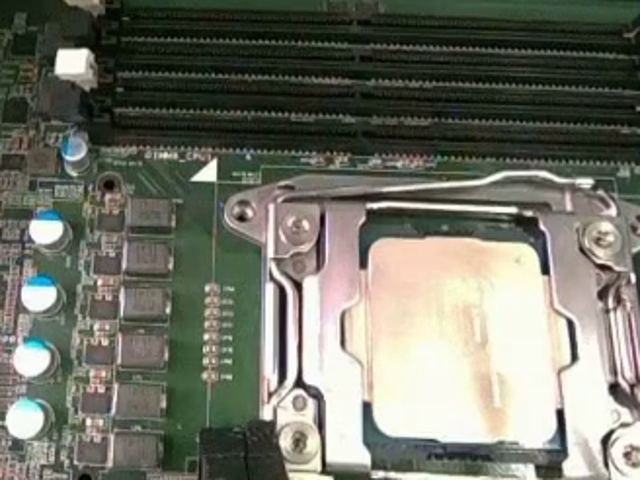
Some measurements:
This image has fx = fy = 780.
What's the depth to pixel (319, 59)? 7.5 in.
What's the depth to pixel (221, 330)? 6.9 in.
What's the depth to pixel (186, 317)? 6.9 in.
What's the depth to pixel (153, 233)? 6.9 in.
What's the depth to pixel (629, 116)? 7.8 in.
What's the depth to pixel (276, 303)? 6.9 in.
